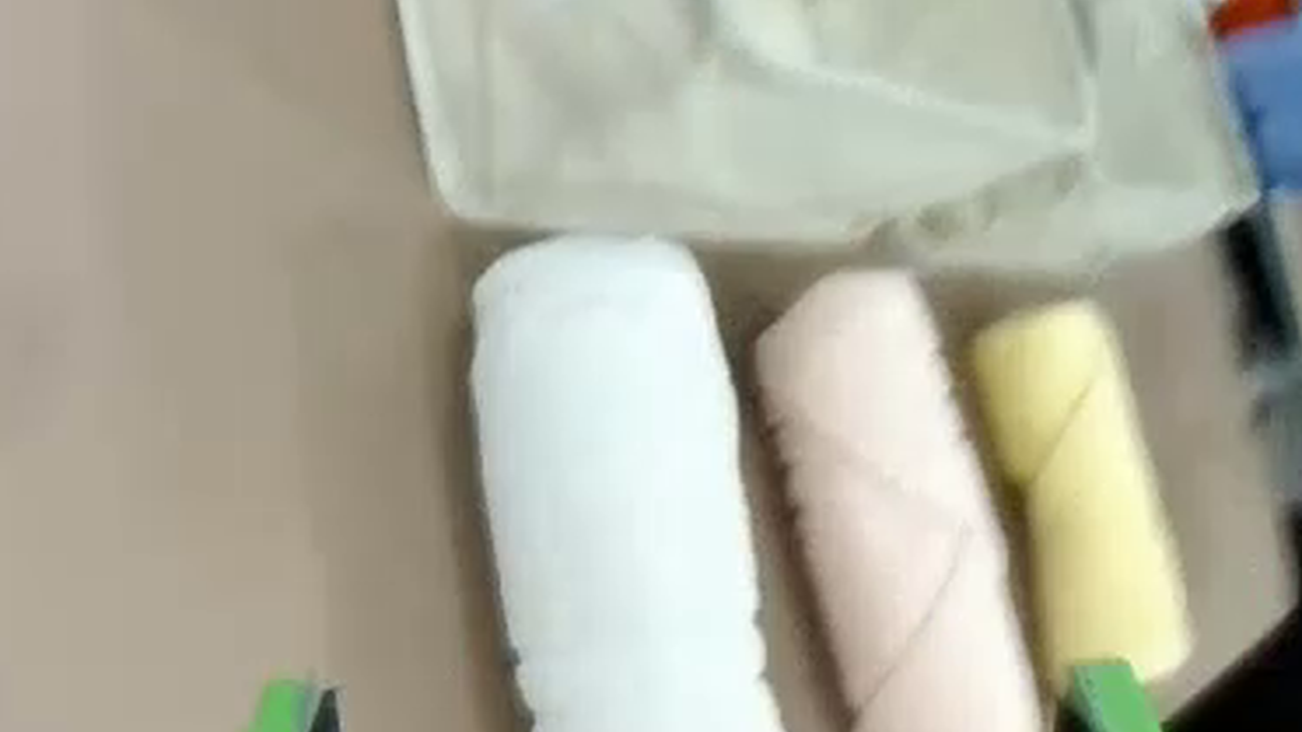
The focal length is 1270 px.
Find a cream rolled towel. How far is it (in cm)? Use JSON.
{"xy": [890, 527], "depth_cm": 50.0}
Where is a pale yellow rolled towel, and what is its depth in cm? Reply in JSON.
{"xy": [1079, 485], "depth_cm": 63.9}
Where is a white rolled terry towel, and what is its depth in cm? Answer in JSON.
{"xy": [631, 558], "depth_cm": 37.4}
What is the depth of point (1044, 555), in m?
0.66
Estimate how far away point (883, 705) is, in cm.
49.8
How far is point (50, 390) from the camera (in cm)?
31.5
